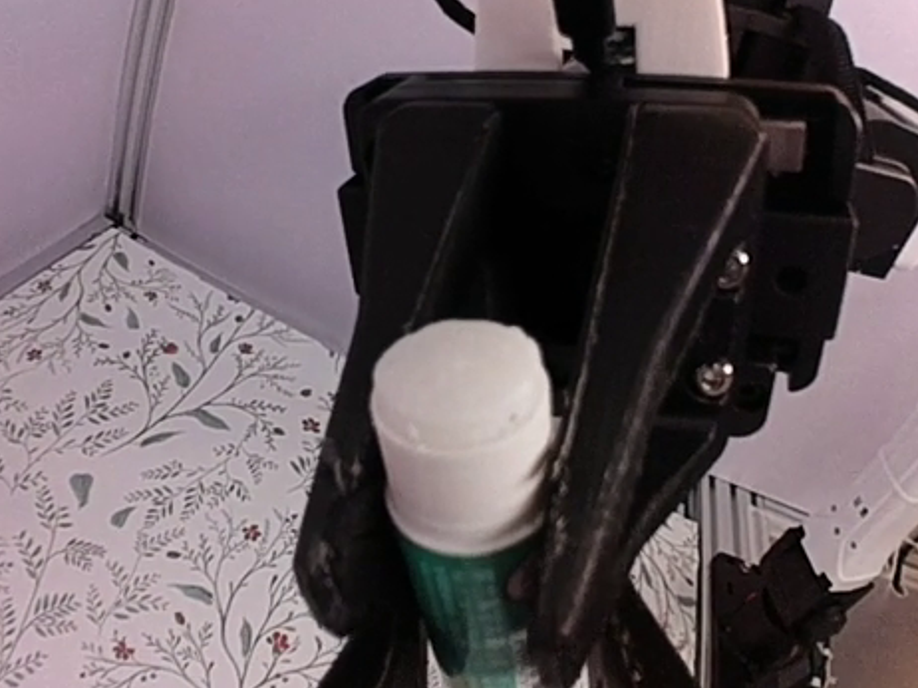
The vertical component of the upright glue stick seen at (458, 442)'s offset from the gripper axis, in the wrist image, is 0.05 metres up.
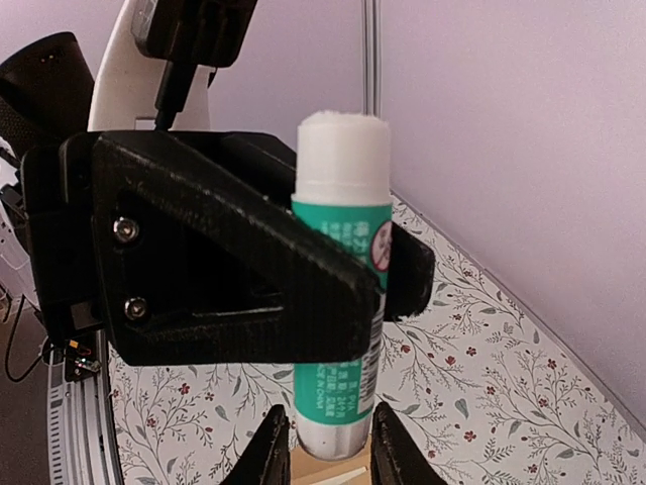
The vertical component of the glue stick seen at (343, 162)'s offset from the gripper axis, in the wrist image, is 0.07 metres up.
